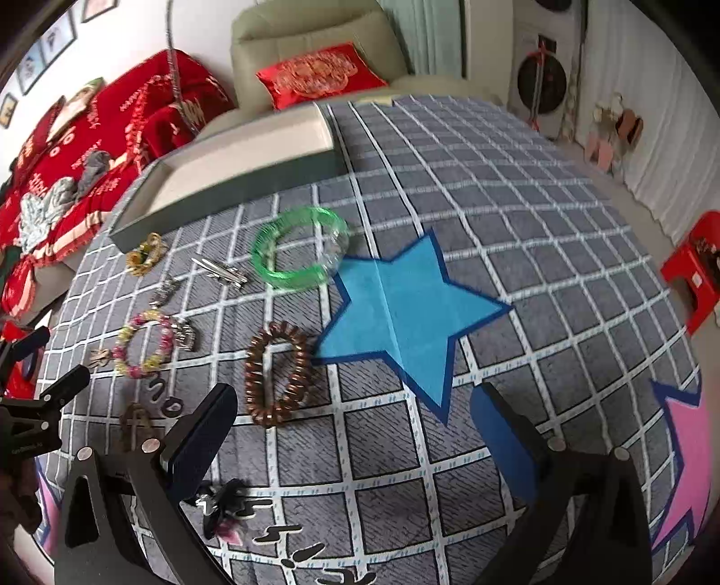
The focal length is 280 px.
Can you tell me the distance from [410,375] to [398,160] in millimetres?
232

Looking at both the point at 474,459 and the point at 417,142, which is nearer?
the point at 474,459

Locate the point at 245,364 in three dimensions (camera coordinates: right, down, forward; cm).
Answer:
(-6.2, 3.3, 14.8)

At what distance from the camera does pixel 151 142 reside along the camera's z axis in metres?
0.643

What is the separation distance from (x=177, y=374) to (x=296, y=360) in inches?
3.77

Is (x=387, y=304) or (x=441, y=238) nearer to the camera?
(x=387, y=304)

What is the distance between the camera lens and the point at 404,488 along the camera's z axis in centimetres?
11.4

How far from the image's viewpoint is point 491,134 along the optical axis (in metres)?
0.299

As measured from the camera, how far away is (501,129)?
12.24 inches

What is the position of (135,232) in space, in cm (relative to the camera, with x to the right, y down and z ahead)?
(-25.3, -8.7, 24.1)

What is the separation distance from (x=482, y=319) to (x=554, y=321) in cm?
5.5

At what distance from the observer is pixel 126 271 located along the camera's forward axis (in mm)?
239

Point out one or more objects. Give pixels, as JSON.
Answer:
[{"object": "green bangle", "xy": [299, 252]}]

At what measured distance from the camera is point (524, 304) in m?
0.159

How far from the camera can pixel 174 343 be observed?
17.6 centimetres

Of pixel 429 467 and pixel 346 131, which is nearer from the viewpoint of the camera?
pixel 429 467

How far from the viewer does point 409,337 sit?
6.27 inches

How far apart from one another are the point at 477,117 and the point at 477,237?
31.6 cm
